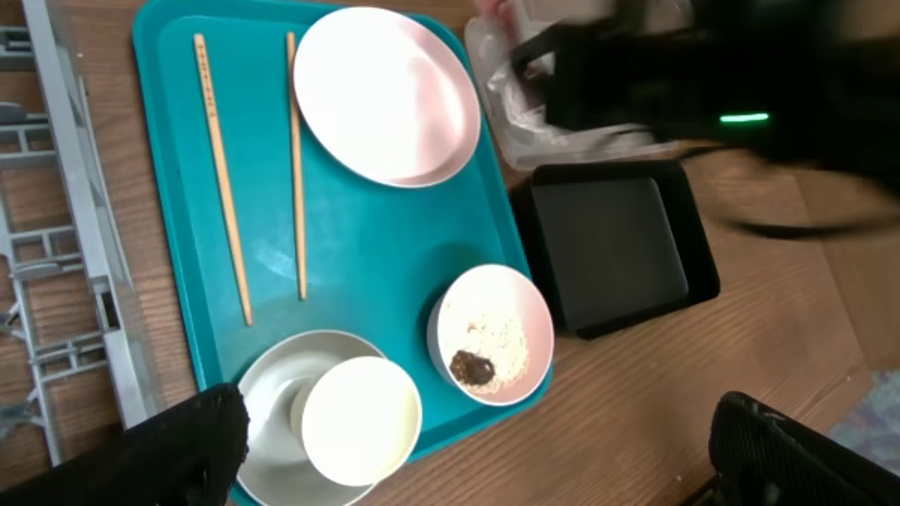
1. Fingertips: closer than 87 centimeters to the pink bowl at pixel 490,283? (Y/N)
Y.
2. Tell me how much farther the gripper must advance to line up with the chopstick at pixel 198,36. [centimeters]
35.7 centimeters.
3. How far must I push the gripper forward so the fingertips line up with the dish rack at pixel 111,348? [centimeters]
12.0 centimeters.
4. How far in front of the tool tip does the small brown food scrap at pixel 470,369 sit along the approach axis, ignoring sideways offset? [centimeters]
26.2 centimeters.
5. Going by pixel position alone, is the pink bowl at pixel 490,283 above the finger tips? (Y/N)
Y.
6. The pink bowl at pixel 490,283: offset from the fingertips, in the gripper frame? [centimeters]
0.9 centimeters to the right; 16.5 centimeters down; 31.7 centimeters forward.
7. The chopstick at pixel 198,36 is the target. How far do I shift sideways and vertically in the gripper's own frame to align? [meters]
0.232 meters to the left; 0.046 meters up.
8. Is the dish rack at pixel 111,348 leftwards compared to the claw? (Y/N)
Y.
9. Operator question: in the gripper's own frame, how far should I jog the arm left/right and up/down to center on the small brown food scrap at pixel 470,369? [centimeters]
0.8 centimeters to the left; 21.9 centimeters down.
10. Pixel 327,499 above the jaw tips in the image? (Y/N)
N.
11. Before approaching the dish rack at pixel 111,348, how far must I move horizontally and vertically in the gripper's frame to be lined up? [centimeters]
18.3 centimeters to the left; 8.3 centimeters down.
